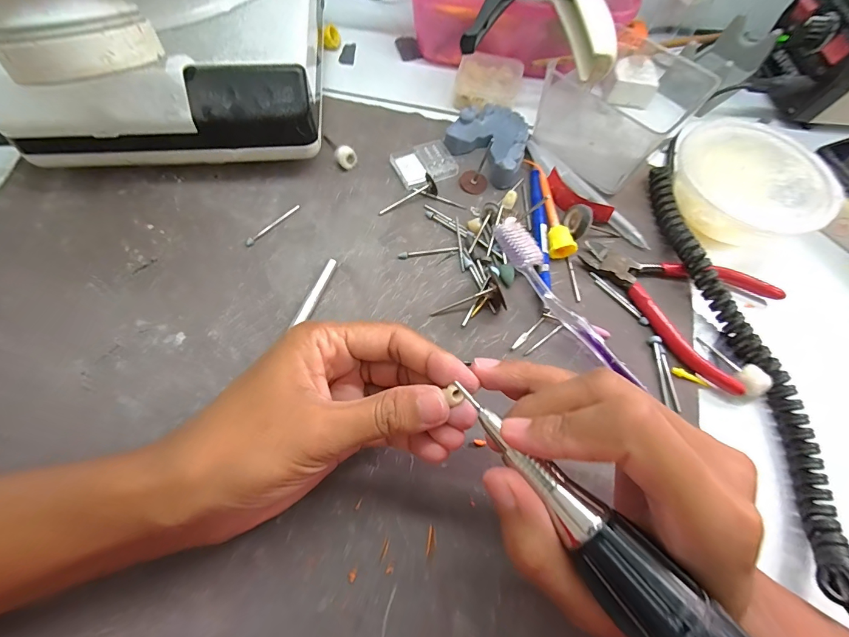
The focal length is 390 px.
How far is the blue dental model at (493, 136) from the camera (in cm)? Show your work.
Edge pixels: (447, 128), (516, 182)
Real size ≈ 6.8 cm
Size in the image = √((516 - 447)² + (182 - 128)²) = 88 px
Distance from the camera = focal length × real size / size in the image = 390 × 6.8 / 88 = 30.1 cm
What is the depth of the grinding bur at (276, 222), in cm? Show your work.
Edge pixels: (246, 245), (299, 205)
Real size ≈ 4.7 cm
Size in the image = √((299 - 246)² + (245 - 205)²) = 66 px
Distance from the camera = focal length × real size / size in the image = 390 × 4.7 / 66 = 27.8 cm
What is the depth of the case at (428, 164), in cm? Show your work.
Edge pixels: (398, 177), (454, 157)
Real size ≈ 4.6 cm
Size in the image = √((454 - 398)² + (177 - 157)²) = 59 px
Distance from the camera = focal length × real size / size in the image = 390 × 4.6 / 59 = 30.4 cm
